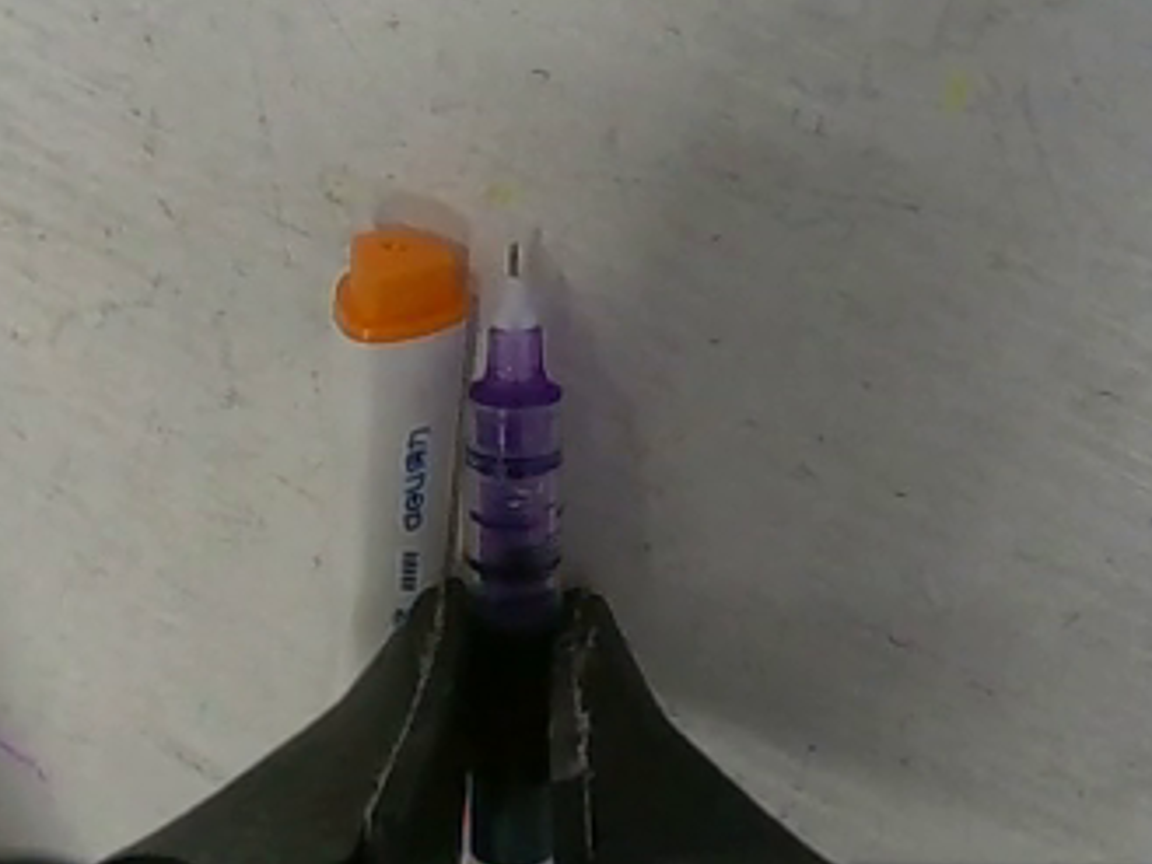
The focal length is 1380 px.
- the orange cap est. width: 1.3 centimeters
- the orange cap distance from viewpoint: 13.3 centimeters
- the pen at (x=516, y=393) depth (from camera): 13.1 centimeters
